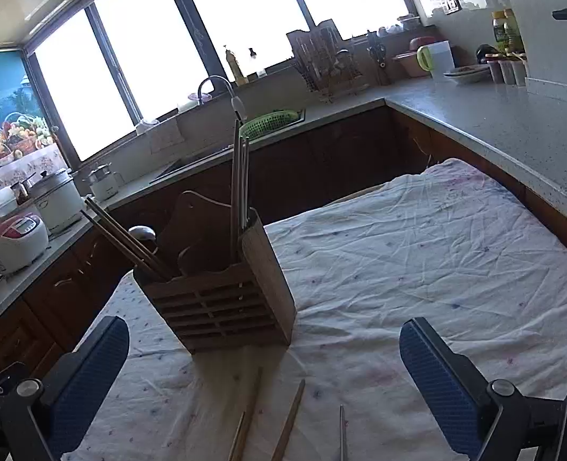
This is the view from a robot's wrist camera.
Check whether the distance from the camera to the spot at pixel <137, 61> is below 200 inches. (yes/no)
yes
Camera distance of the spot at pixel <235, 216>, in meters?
0.325 meters
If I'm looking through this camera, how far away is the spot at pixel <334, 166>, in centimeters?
135.5 centimeters
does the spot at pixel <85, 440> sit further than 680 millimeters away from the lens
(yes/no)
no
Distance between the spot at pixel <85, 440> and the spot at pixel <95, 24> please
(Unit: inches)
96.6 inches
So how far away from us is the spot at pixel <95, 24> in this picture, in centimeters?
169.1 centimeters
